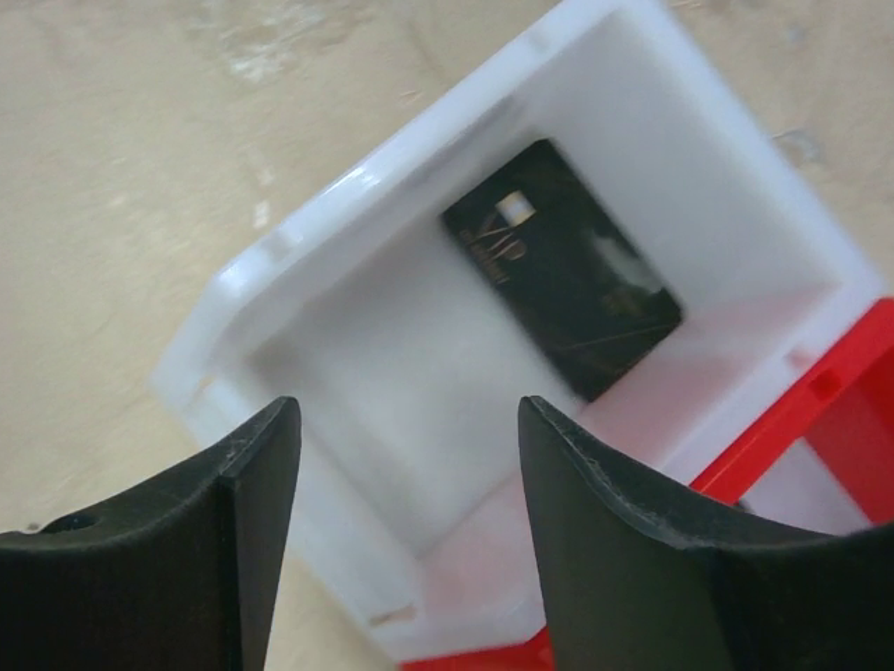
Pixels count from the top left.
Q: Do we move right or left to line up with the white bin at column 348, row 318?
A: Left, I think.
Q: Along the approach axis only, how far from the fingertips to the white bin at column 348, row 318?
A: 68 millimeters from the fingertips.
